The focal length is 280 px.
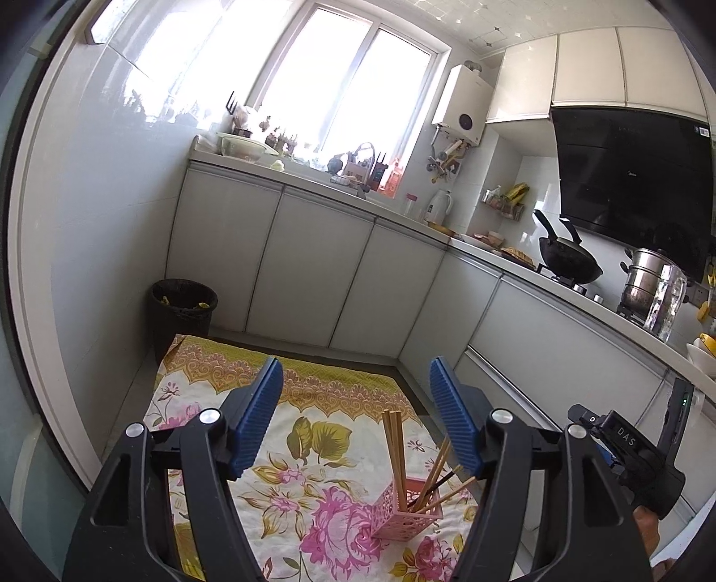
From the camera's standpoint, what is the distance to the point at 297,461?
1.369 ft

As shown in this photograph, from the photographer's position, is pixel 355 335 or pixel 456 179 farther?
pixel 456 179

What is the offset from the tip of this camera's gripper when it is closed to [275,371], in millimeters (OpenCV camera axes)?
(-35, -1, -20)

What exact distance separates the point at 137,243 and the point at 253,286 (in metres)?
0.542

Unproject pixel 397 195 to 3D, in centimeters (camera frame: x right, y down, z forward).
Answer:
(25.2, -62.4, 168.1)

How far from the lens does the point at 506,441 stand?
0.066 m

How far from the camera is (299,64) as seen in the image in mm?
1298

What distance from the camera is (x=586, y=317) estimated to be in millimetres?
610

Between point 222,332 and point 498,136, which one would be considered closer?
point 222,332

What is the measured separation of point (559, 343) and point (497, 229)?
1146 mm

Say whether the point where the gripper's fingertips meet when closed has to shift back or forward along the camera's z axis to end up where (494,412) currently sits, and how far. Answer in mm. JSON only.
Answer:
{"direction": "back", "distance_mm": 53}

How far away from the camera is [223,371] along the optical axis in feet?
1.780

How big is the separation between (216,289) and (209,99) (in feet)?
2.532

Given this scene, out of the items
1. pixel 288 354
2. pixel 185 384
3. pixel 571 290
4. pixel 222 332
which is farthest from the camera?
pixel 288 354

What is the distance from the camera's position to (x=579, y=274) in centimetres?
84.2

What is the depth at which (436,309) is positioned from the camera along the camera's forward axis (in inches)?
50.49

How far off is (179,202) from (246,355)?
0.686 metres

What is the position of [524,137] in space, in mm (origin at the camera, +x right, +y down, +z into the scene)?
(999, -933, 1238)

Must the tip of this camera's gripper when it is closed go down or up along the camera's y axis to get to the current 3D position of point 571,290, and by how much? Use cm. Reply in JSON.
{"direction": "up", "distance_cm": 4.1}

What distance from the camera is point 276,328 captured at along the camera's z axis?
1.189 metres

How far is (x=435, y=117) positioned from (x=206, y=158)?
1418 millimetres

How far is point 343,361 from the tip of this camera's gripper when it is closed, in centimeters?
127.4

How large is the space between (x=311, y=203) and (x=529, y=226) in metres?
1.294

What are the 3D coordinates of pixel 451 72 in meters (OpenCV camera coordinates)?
(0.649, -1.528, 1.379)

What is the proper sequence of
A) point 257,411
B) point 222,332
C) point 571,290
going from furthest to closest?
point 222,332, point 571,290, point 257,411

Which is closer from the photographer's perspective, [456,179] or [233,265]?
[233,265]

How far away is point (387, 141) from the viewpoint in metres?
1.650
